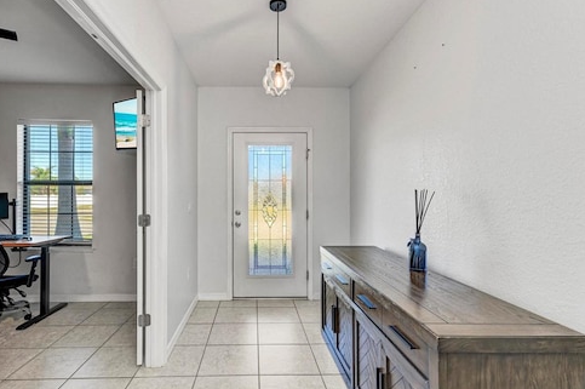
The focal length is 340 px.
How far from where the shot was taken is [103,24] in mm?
1528

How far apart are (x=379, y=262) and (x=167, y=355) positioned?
1735 millimetres

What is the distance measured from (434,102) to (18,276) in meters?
4.03

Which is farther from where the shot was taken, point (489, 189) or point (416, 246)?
point (416, 246)

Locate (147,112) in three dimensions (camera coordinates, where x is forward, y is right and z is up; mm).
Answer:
(2424, -1070, 603)

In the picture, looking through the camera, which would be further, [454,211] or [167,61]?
[167,61]

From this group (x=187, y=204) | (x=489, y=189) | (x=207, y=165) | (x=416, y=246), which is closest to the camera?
(x=489, y=189)

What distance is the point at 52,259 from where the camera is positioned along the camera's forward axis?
12.5ft

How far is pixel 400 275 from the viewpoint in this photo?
205 centimetres

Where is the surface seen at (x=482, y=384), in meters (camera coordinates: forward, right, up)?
(1.17, 0.60, -0.61)

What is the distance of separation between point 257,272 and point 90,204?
85.6 inches

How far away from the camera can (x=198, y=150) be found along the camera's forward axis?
3.99 meters

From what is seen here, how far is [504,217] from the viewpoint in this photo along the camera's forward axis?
5.47 feet

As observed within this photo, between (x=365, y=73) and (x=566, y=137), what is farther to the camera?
(x=365, y=73)

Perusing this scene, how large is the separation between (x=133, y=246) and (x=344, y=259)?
8.79 ft

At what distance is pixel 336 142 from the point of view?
4255 millimetres

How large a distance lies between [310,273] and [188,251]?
1.53 meters

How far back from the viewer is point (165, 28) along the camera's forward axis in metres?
2.52

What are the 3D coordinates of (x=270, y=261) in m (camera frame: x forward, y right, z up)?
(4.15, -0.28, -0.80)

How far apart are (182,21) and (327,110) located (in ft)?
7.04

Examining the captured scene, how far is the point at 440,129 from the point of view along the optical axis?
2216 mm

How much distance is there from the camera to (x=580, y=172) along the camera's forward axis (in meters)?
1.30

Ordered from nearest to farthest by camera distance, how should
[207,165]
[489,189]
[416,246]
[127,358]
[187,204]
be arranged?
[489,189]
[416,246]
[127,358]
[187,204]
[207,165]
